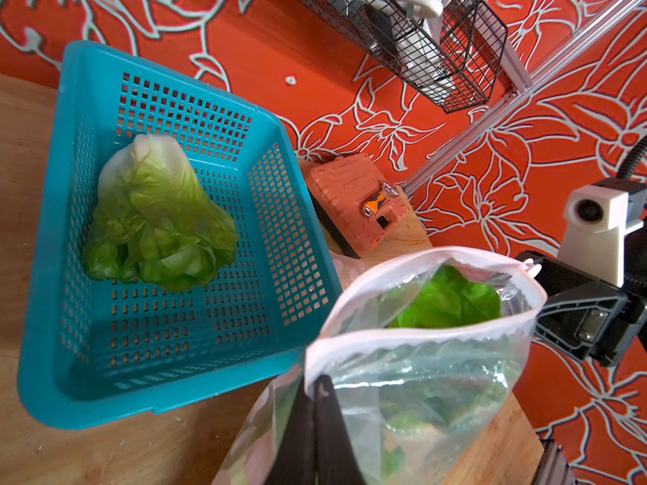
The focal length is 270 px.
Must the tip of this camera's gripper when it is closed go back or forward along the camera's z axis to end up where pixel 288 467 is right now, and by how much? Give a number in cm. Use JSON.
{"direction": "back", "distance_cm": 3.5}

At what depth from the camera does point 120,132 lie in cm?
34.2

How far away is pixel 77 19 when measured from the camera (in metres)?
0.306

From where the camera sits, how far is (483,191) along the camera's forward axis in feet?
2.608

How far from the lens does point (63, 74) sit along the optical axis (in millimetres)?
238

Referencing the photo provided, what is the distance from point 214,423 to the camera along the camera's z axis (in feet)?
0.902

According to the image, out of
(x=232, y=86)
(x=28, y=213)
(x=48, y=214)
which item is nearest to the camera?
(x=48, y=214)

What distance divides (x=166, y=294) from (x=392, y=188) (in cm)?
54.6

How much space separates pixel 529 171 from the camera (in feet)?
2.351

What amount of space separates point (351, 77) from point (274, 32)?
175 mm

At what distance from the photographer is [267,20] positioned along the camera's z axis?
38.6cm

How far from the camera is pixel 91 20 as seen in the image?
1.024ft

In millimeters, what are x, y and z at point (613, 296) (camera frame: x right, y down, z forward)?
(225, 39, 219)

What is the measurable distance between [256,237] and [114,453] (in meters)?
0.268

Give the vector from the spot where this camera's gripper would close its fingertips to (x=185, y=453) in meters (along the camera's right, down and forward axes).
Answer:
(-0.124, 0.133, 0.154)

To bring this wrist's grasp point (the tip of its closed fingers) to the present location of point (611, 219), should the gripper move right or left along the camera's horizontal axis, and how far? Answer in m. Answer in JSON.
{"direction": "right", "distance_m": 0.236}

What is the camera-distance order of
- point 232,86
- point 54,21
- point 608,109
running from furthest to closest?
1. point 608,109
2. point 232,86
3. point 54,21

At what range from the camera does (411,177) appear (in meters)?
0.925

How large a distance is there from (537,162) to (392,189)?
0.385 metres

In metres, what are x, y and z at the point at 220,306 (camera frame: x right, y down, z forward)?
(-0.127, 0.074, 0.332)

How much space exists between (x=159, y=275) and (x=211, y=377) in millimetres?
130

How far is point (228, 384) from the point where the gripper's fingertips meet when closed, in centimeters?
13.8

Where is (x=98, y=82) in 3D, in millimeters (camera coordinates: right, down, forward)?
(-254, -169, 293)

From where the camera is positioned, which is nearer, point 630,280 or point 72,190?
point 72,190

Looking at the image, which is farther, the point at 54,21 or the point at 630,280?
the point at 54,21

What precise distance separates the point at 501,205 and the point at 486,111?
0.249 m

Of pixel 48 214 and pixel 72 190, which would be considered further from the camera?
pixel 72 190
